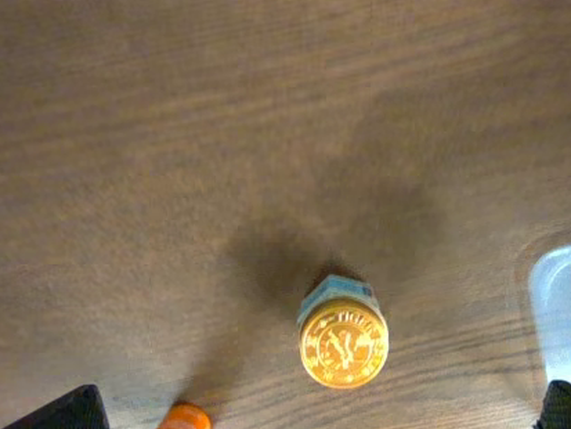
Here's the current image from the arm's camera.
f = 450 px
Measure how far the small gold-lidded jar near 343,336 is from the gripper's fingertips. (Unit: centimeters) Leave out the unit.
10

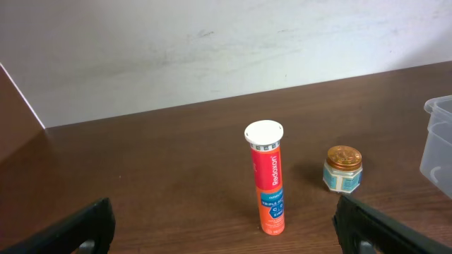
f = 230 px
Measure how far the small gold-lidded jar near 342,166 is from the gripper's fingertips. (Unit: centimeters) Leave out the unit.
23

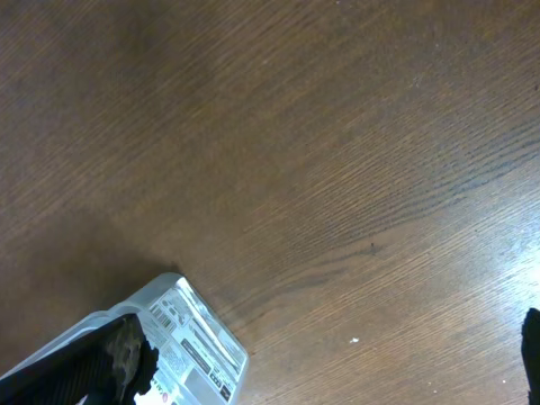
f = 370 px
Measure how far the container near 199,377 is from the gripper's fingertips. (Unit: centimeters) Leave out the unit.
20

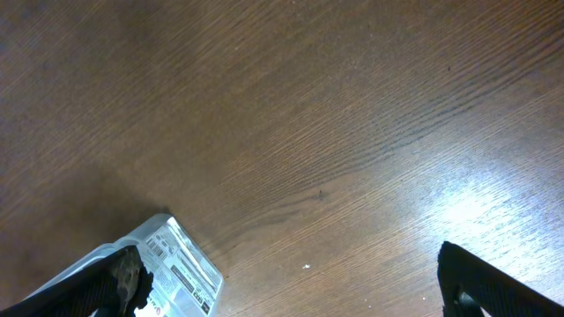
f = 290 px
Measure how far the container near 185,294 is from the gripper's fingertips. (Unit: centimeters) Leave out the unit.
20

